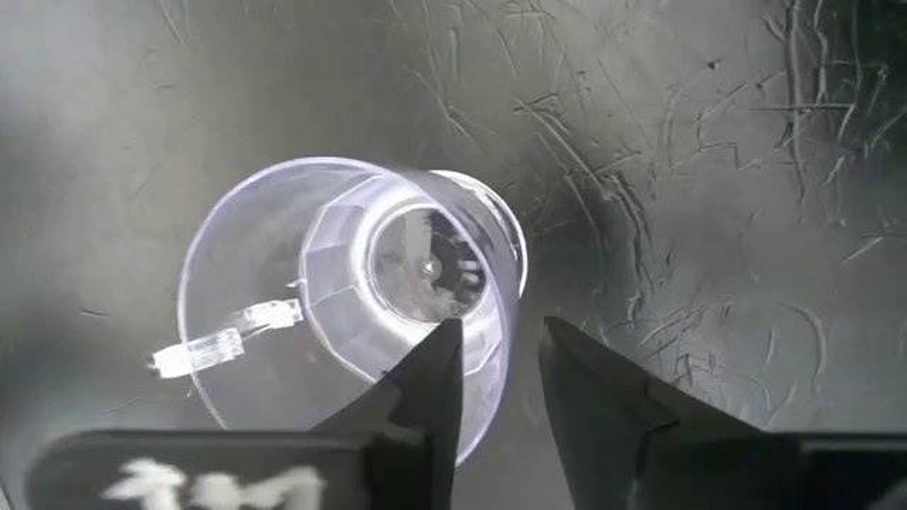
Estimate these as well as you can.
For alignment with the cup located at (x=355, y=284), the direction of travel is left.
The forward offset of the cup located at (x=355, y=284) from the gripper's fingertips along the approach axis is 6.3 cm.
